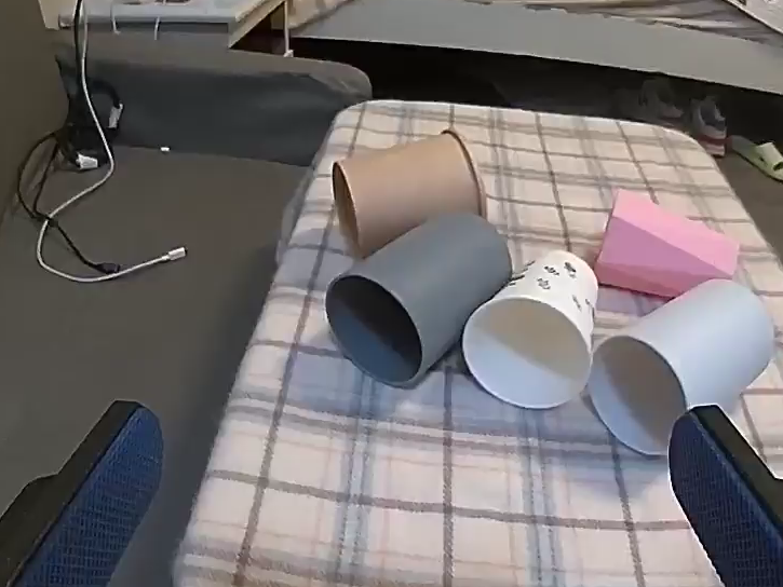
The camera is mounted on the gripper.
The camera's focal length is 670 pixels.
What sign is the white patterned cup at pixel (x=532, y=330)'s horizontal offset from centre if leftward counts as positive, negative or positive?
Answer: negative
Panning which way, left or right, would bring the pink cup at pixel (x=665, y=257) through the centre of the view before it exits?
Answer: right
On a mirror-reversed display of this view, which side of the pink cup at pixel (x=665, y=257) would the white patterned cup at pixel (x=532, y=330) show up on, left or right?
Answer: right
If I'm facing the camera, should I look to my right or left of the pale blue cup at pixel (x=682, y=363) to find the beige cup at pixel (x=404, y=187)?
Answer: right
